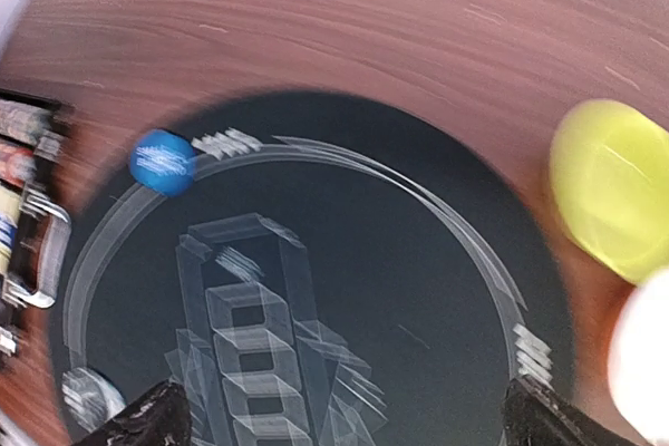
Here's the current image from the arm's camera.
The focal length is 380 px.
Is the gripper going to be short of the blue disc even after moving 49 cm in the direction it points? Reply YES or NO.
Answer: NO.
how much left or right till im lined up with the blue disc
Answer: Left: 15.0 cm.
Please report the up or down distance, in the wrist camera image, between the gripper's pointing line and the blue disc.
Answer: Up: 0.8 cm.
